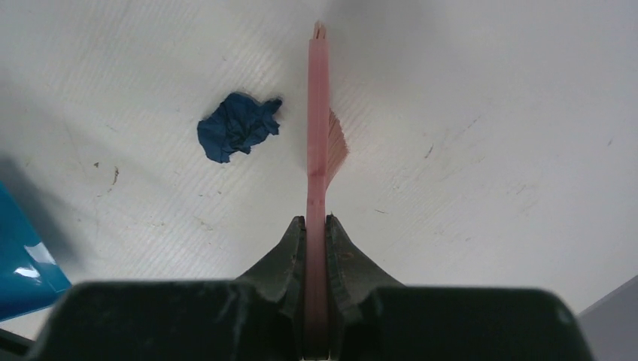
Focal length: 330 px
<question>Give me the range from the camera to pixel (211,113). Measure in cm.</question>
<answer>25.1 cm.</answer>
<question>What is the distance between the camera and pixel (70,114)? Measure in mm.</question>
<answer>247 mm.</answer>
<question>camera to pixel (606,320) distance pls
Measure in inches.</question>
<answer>14.3 in.</answer>
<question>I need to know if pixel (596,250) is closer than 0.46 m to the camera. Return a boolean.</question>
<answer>True</answer>
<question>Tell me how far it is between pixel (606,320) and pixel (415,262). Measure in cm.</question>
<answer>24.6 cm.</answer>
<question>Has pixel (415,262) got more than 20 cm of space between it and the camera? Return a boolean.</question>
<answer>True</answer>
